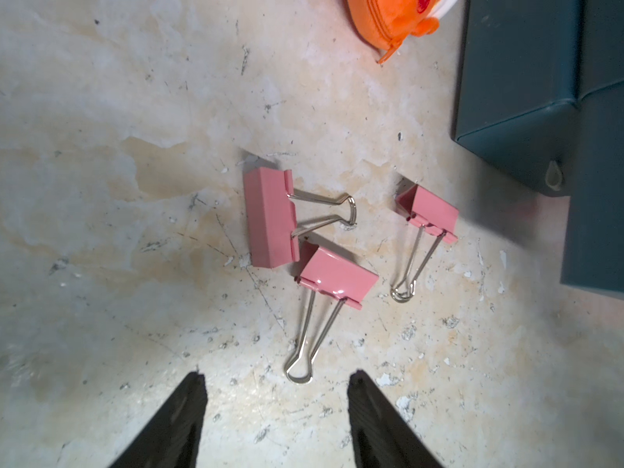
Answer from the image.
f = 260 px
How much distance separates the camera from the spot at x=378, y=319 (m)? Leave out the unit.

0.202

How much distance separates the camera from the spot at x=384, y=162 (m)? Leave out the unit.

0.210

How much distance separates the camera from the spot at x=208, y=142 (m)? Leave out the unit.

0.139

How much distance separates the camera from the spot at x=528, y=94 (m)? Leave out the unit.

0.199

How much distance separates the camera from the spot at x=199, y=150 (m)? Leave out the unit.

0.136

How much distance separates the camera from the spot at x=233, y=280 (m)? Leave out the unit.

0.144

the depth at the spot at x=86, y=227 (m)? Leave out the unit.

0.109

